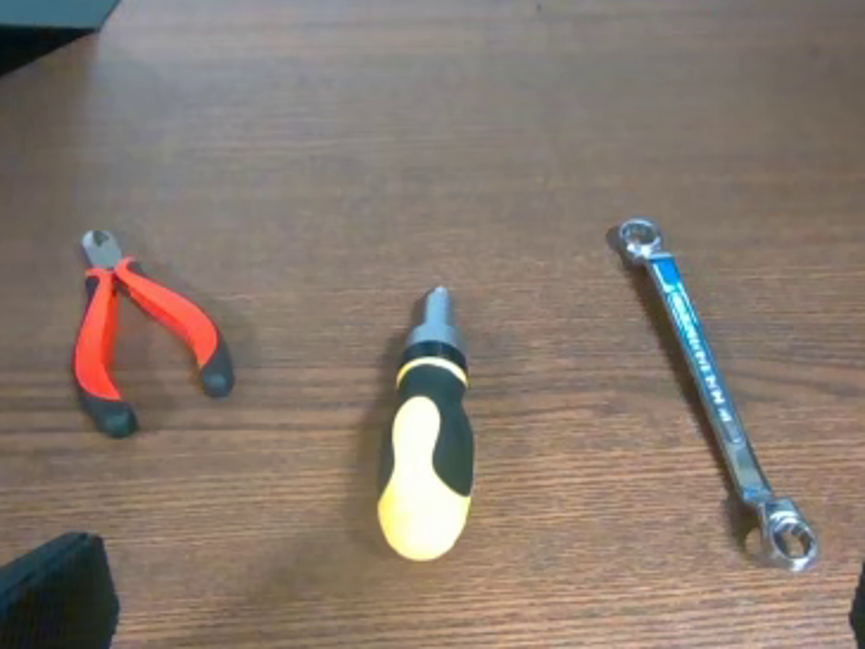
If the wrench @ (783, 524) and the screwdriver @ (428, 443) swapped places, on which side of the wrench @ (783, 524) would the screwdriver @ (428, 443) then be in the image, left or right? Right
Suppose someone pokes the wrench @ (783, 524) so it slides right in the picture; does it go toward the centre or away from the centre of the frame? Away from the centre
